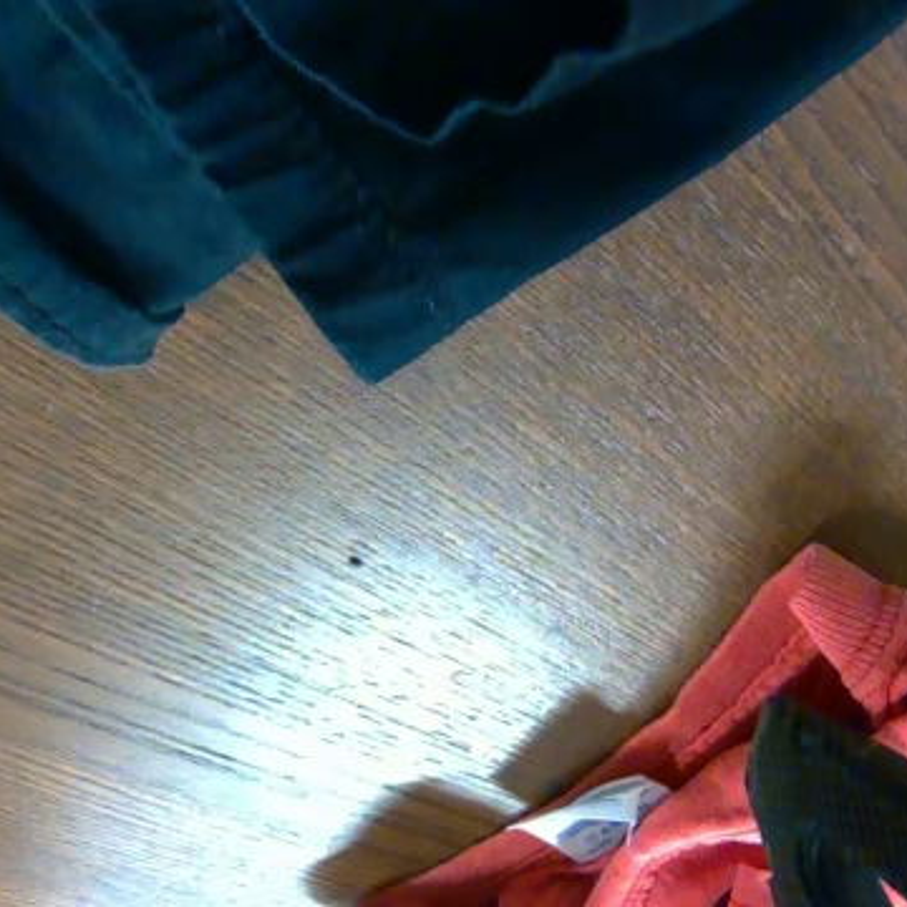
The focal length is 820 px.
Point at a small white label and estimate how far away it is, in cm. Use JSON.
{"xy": [585, 830], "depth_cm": 20.4}
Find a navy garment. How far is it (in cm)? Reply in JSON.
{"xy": [102, 147], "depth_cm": 9.0}
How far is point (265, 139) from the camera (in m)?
0.083
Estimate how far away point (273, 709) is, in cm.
18.0
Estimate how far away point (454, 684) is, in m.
0.184
